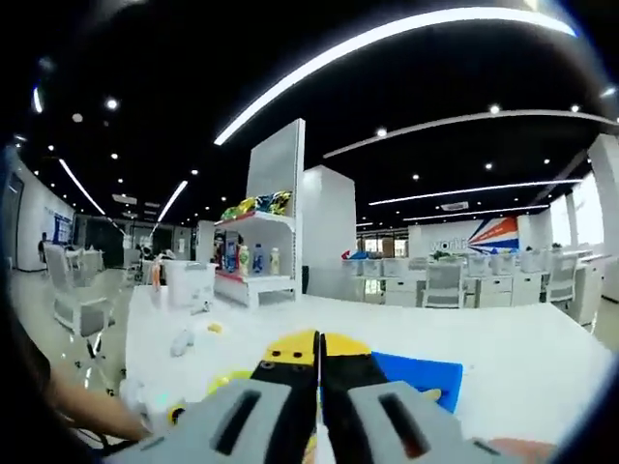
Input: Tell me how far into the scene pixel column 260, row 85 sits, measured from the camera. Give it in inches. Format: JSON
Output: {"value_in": 71.1}
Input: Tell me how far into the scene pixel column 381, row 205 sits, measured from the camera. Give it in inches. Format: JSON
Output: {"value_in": 216.1}
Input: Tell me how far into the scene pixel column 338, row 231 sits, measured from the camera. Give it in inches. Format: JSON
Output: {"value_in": 135.4}
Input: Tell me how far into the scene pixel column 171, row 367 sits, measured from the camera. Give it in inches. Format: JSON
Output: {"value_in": 12.4}
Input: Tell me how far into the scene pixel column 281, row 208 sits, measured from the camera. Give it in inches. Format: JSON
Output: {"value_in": 52.0}
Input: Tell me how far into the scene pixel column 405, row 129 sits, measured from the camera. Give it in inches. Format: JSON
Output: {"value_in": 93.9}
